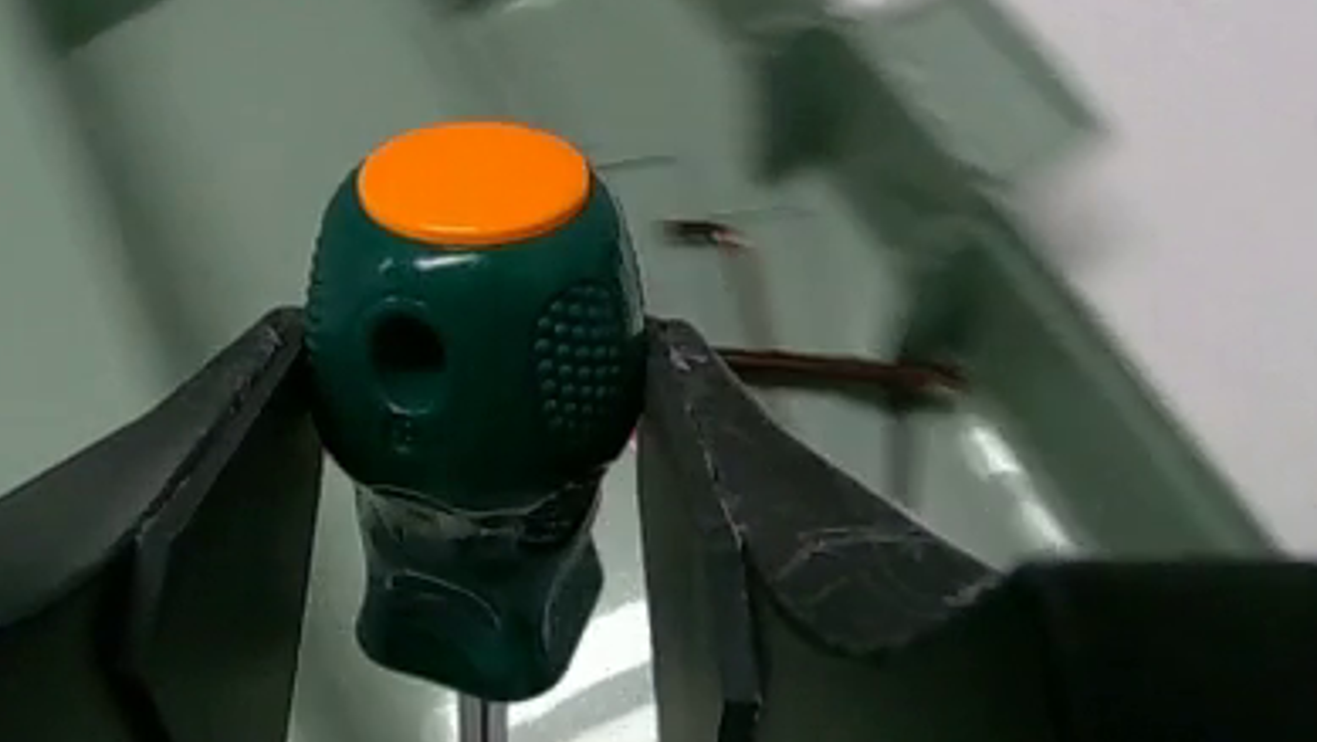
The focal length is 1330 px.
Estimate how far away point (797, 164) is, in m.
0.577
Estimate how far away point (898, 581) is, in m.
0.076
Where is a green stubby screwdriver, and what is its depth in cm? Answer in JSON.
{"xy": [475, 320], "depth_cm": 11.7}
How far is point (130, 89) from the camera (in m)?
0.503
